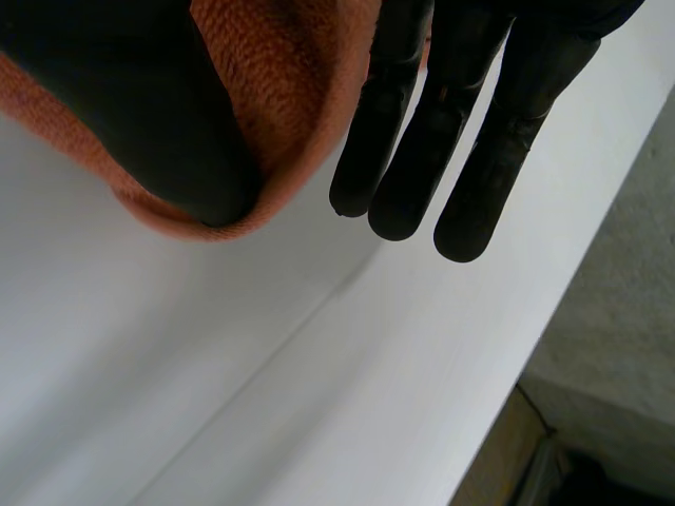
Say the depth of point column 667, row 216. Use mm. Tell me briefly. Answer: From the lens, point column 667, row 216 is about 676 mm away.
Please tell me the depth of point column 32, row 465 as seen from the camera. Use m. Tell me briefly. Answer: Looking through the camera, point column 32, row 465 is about 0.123 m away.
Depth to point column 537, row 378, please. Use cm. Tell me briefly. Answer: Relative to the camera, point column 537, row 378 sits at a depth of 125.0 cm.
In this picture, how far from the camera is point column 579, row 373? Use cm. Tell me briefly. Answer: Point column 579, row 373 appears at a camera distance of 109.4 cm.
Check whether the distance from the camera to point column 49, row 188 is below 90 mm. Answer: No
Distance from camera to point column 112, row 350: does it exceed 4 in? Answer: Yes
